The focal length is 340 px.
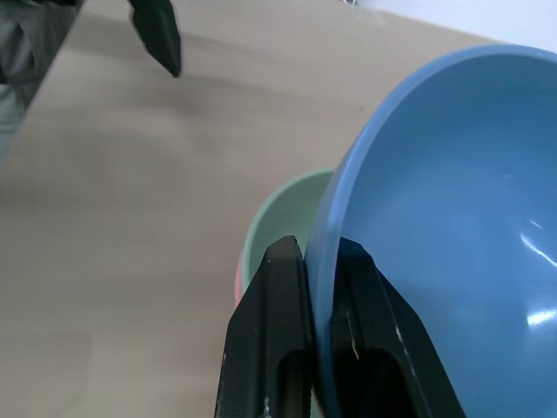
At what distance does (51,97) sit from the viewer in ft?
0.853

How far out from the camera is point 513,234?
13.8cm

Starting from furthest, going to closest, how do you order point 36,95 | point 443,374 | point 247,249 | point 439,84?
point 36,95 > point 247,249 > point 439,84 > point 443,374

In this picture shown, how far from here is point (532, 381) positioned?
0.427 ft

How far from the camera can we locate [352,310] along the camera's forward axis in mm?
62

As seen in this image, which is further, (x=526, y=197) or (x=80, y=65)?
(x=80, y=65)

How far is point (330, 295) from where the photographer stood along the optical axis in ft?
0.216

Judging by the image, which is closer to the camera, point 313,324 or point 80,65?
point 313,324

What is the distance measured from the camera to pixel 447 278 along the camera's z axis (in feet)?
0.415

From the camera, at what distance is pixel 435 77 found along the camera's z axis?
0.255 ft

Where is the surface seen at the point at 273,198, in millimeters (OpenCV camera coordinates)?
(0, -5, 186)

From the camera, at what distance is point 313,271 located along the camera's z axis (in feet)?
0.227

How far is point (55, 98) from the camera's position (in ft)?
0.853

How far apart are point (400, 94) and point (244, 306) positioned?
0.055 meters

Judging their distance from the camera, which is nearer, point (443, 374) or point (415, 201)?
point (443, 374)

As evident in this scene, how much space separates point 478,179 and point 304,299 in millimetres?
102

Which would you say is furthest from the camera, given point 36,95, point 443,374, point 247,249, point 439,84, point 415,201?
point 36,95

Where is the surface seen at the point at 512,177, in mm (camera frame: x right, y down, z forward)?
(94, -12, 134)

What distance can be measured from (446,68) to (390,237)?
0.188ft

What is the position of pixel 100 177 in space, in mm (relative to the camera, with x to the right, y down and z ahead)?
(-114, -21, 226)

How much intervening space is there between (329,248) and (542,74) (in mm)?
82

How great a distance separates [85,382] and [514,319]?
18.7cm

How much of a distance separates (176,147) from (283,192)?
0.113m
